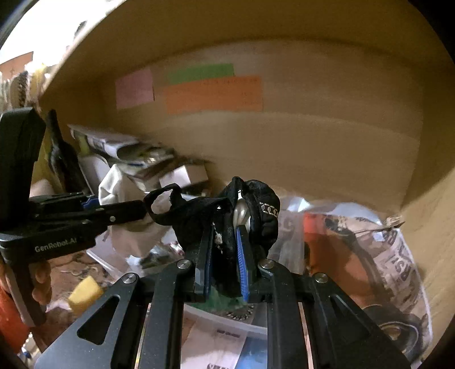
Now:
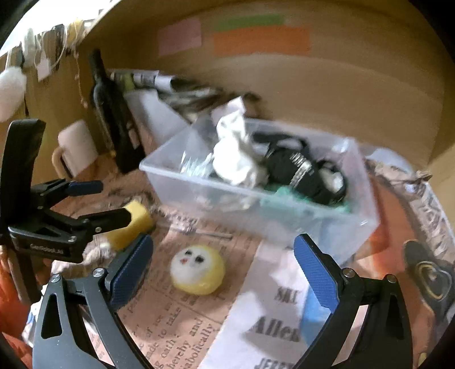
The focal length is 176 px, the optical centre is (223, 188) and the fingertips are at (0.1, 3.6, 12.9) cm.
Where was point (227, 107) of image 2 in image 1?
[173, 175]
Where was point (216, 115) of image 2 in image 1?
[165, 183]
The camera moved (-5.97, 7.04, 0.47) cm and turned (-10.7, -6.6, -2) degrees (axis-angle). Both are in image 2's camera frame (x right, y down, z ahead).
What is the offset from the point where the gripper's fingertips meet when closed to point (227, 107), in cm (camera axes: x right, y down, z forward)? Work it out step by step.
In image 1: (173, 175)
Lens distortion: too large to triangulate
Depth by eye ~ 31.0 cm
Right of the camera ~ 0.7 cm
Down from the camera ~ -15.4 cm
Offset = (right, down, depth) - fingertips = (0.7, -15.4, 31.0) - (0.1, 3.6, 12.9) = (0.6, -19.0, 18.1) cm
Between the fingers? no
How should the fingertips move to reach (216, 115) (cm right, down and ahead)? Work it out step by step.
In image 1: (165, 183)
Lens distortion: too large to triangulate
Depth by eye ~ 32.7 cm
Right of the camera ~ -1.3 cm
Down from the camera ~ -14.4 cm
Offset = (right, down, depth) - fingertips = (-1.3, -14.4, 32.7) - (0.1, 3.6, 12.9) = (-1.4, -18.0, 19.8) cm
Between the fingers? no
